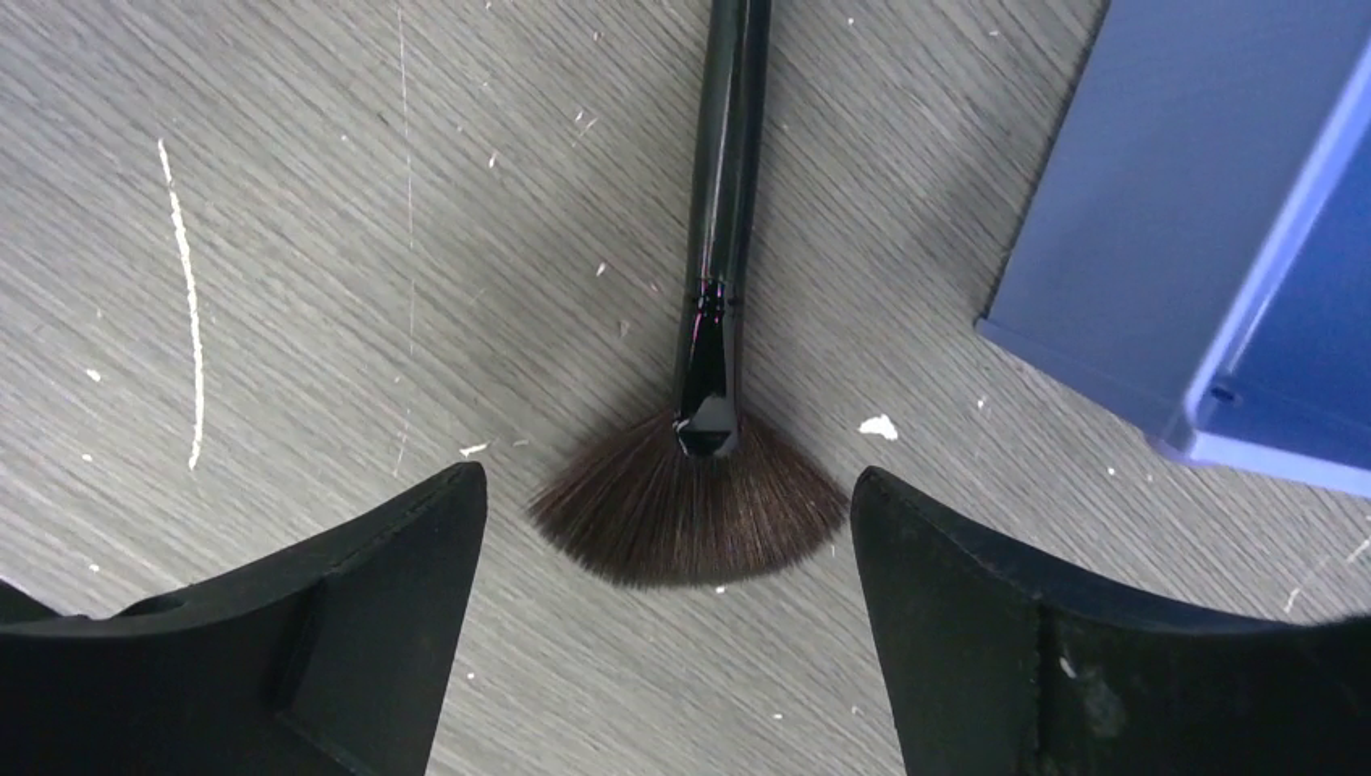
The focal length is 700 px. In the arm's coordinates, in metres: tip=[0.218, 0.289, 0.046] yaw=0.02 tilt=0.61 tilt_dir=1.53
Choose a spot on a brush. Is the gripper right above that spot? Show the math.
Brush: pixel (692, 501)
Going straight down, the gripper lands at: (659, 441)
Error right in the picture ≈ 0.008 m
Error up in the picture ≈ -0.017 m
Picture right, in the arm's axes = (cos(yaw), sin(yaw)) = (cos(0.02), sin(0.02)) = (1.000, 0.020)
Picture up, in the arm's axes = (-sin(yaw), cos(yaw)) = (-0.020, 1.000)
Move = error right × picture right + error up × picture up = 0.008 × (1.000, 0.020) + (-0.017) × (-0.020, 1.000) = (0.008, -0.017) m
Target = tip + move = (0.218, 0.289) + (0.008, -0.017) = (0.226, 0.272) m
Distance to move = √(0.008² + (-0.017)²) = 0.019 m
Lined up (within 0.02 m)? 0.019 < 0.02, so yes
